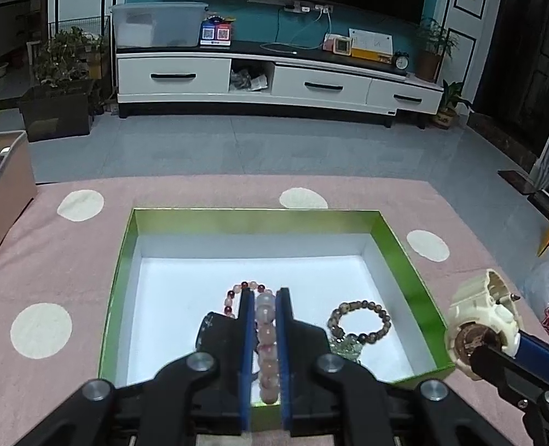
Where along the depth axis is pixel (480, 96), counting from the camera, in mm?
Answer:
Relative to the camera, pixel (480, 96) sits at a depth of 2370mm.
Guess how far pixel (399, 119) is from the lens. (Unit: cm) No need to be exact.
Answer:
The estimated depth of pixel (399, 119) from the camera is 224cm.
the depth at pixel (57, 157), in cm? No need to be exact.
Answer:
In camera coordinates, pixel (57, 157) has a depth of 130cm.
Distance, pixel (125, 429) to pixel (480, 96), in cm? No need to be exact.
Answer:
Taking depth into account, pixel (125, 429) and pixel (480, 96) are 315cm apart.
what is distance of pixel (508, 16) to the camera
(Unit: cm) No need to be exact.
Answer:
The camera sees pixel (508, 16) at a depth of 190cm.
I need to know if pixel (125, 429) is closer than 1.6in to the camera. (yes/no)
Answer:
No.
